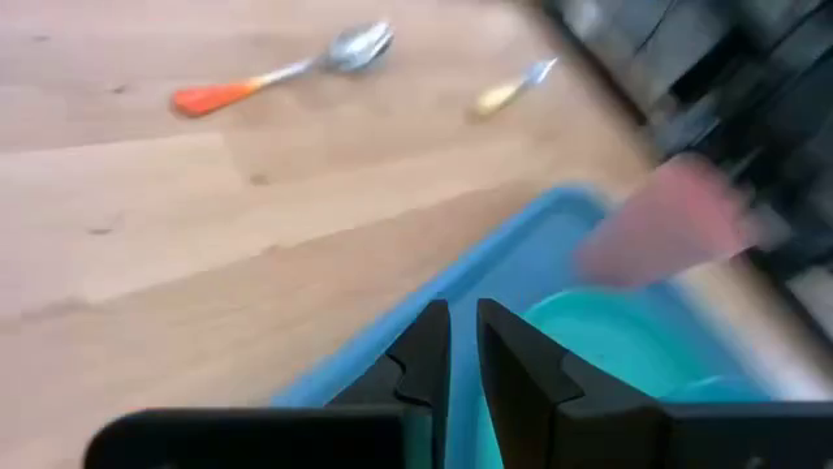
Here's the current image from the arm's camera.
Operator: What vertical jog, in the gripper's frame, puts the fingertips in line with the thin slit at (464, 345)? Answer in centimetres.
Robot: down by 10.7
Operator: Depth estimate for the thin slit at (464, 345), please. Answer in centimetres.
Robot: 28.1
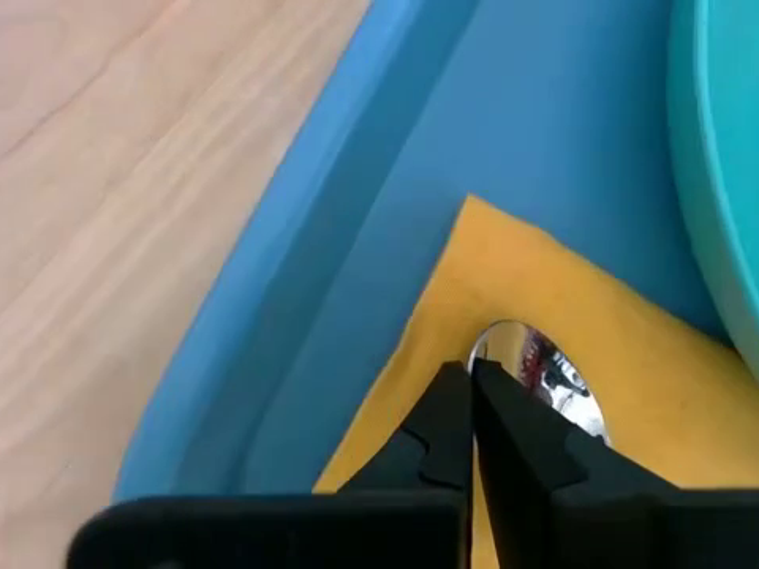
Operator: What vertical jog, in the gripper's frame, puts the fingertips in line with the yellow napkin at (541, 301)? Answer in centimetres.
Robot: up by 1.2
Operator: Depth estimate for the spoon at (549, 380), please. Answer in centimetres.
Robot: 11.1
